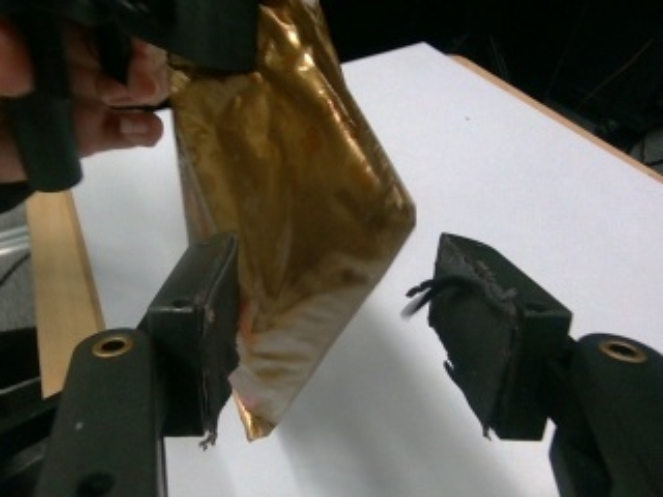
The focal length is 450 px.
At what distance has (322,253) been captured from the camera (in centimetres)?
10.8

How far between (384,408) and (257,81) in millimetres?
234

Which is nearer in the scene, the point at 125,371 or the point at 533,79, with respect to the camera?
the point at 125,371

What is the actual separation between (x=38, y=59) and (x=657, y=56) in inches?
65.09

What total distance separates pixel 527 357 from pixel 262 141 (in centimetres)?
7.2

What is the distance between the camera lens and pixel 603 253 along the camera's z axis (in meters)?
0.38

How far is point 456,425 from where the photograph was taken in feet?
0.92

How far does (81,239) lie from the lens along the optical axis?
1.241 feet

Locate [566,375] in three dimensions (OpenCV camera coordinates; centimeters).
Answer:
(3.7, 2.0, 7.4)

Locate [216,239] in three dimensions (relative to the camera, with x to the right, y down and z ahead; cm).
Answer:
(-2.5, -0.2, 9.5)

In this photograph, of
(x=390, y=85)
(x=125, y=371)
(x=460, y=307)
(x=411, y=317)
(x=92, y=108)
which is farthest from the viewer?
(x=390, y=85)

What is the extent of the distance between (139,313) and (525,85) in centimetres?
152.8

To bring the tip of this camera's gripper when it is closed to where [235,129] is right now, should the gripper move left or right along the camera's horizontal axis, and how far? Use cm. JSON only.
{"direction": "left", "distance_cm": 2.3}

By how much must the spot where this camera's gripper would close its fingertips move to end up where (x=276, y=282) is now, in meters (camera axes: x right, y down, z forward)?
(-0.013, 0.001, 0.006)

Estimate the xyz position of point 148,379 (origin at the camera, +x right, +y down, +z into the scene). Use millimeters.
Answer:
(-25, 18, 59)

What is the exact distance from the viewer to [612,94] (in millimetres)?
1412

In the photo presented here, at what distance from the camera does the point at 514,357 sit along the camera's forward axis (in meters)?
0.08

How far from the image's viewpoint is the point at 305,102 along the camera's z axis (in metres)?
0.10

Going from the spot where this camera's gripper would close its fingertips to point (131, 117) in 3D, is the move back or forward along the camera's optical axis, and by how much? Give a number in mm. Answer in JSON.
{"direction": "forward", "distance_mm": 94}

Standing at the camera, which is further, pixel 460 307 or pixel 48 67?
pixel 48 67

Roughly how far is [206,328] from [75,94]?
16.4 centimetres

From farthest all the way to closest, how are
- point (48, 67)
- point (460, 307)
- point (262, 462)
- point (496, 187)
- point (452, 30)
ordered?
point (452, 30)
point (496, 187)
point (262, 462)
point (48, 67)
point (460, 307)

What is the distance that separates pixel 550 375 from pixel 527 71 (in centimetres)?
165.1

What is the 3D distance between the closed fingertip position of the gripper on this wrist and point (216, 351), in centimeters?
4.1

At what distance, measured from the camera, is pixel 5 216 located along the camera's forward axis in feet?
4.07

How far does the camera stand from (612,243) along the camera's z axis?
1.280 feet

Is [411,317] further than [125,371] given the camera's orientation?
Yes
